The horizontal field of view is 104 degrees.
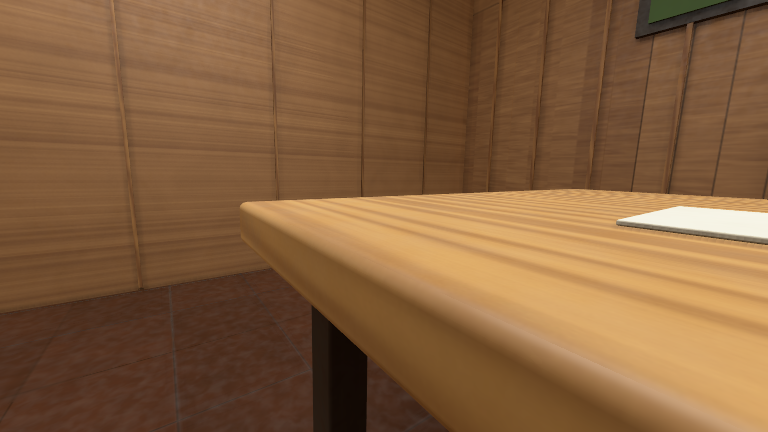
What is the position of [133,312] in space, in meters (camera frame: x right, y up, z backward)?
(-1.391, -0.536, -1.665)

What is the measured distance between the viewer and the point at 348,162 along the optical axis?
2.753 metres

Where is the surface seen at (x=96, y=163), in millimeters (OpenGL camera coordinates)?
(-1695, 309, -1768)

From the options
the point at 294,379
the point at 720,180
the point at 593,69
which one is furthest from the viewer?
the point at 593,69

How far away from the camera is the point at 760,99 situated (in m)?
1.853

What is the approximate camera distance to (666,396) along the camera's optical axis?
0.068 m

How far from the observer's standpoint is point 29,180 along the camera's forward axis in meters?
1.622

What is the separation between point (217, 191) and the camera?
7.081ft

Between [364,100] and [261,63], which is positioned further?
[364,100]

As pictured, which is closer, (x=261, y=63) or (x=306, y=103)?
(x=261, y=63)

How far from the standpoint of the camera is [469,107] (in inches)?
140.94

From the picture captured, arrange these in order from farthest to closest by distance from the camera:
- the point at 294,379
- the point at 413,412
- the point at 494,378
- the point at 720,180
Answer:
1. the point at 720,180
2. the point at 294,379
3. the point at 413,412
4. the point at 494,378

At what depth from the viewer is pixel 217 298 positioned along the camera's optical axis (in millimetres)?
1867

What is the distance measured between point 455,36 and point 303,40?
1.827m

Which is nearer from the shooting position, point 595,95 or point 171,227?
point 171,227

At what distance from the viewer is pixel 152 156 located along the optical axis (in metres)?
1.916

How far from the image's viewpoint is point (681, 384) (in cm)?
7.0

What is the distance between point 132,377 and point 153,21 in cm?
198.3

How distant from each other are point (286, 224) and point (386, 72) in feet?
9.637

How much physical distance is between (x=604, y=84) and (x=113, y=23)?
347.0cm

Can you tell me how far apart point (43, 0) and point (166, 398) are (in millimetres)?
2103

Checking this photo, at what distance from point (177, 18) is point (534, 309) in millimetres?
2590

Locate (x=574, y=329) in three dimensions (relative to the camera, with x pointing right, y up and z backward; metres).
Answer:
(0.060, -0.036, -0.094)
